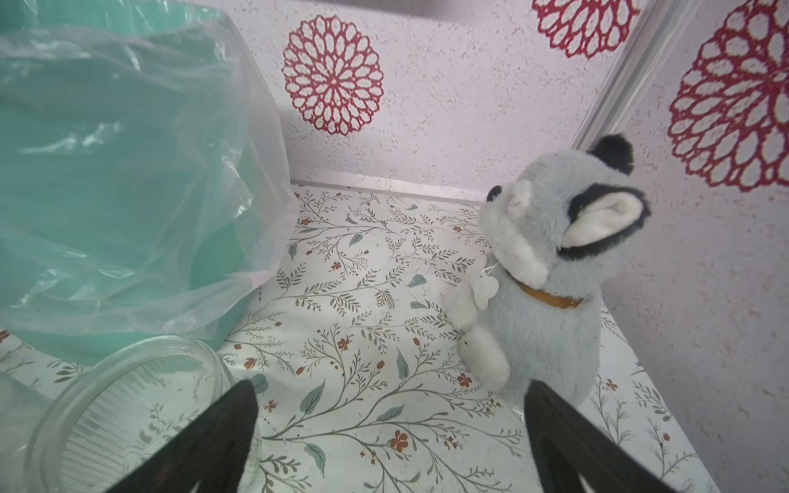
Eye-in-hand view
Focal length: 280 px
How far is the grey plush dog at x=560, y=221 from the end of the gripper fingers? Tell me briefly.
=> From the end effector fingertips to the grey plush dog at x=560, y=221 it is 16.6 cm.
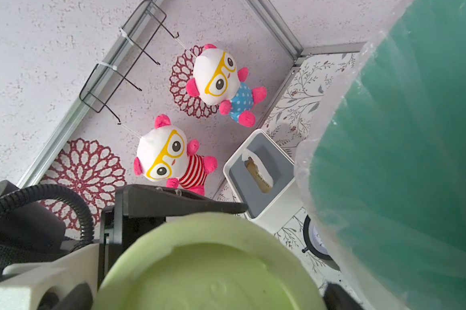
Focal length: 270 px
How far is the teal bin at x=448, y=153 from the end of the gripper fingers? Tell me briefly.
=> From the end effector fingertips to the teal bin at x=448, y=153 it is 22.8 cm.
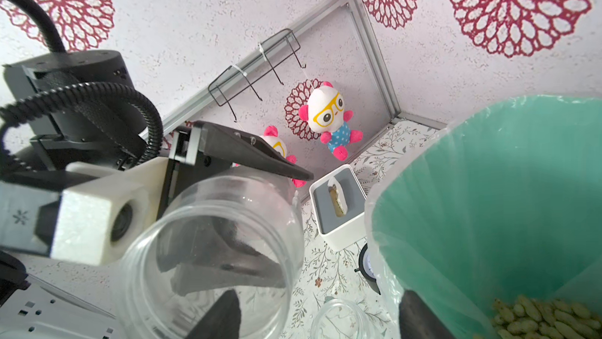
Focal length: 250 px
How far is the teal bin at x=536, y=204 from the end of the gripper fingers? Tell me briefly.
=> From the end effector fingertips to the teal bin at x=536, y=204 it is 29.1 cm.
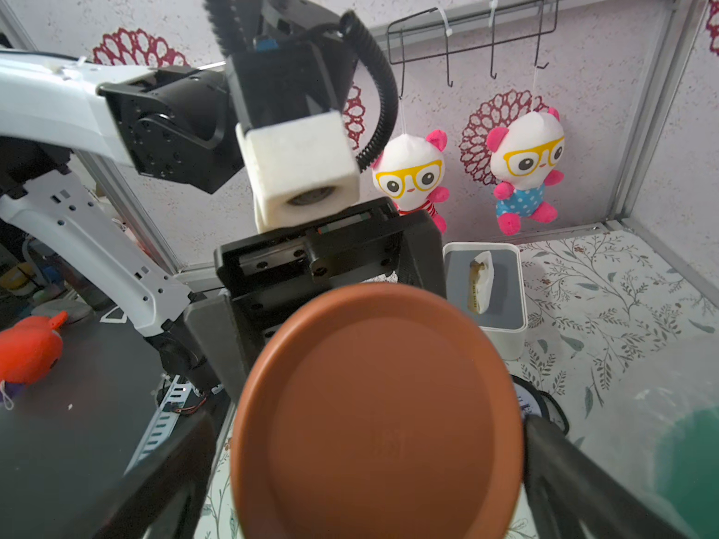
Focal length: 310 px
How far is the tissue box at x=501, y=321 from the end of the gripper fingers? Tell me briefly.
=> From the end effector fingertips to the tissue box at x=501, y=321 it is 38.1 cm.
